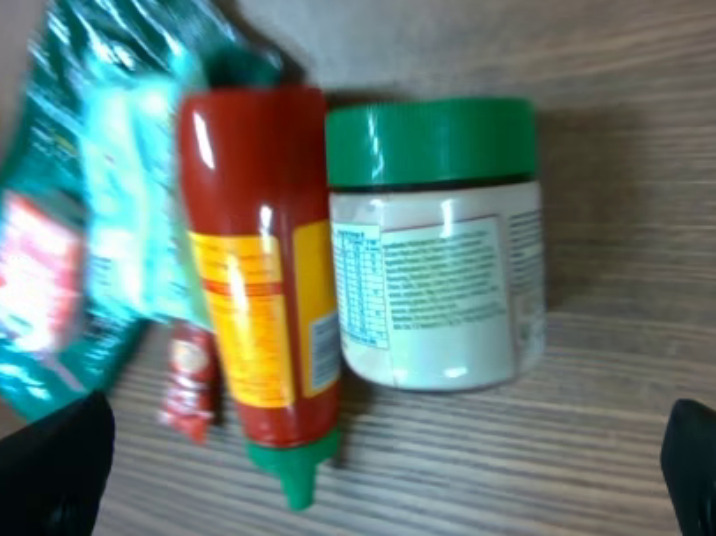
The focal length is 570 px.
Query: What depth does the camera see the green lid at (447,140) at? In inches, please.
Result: I'd estimate 6.1 in.
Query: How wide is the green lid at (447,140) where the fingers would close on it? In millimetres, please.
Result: Roughly 21 mm.
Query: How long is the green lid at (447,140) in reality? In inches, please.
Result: It's about 2.4 in long.
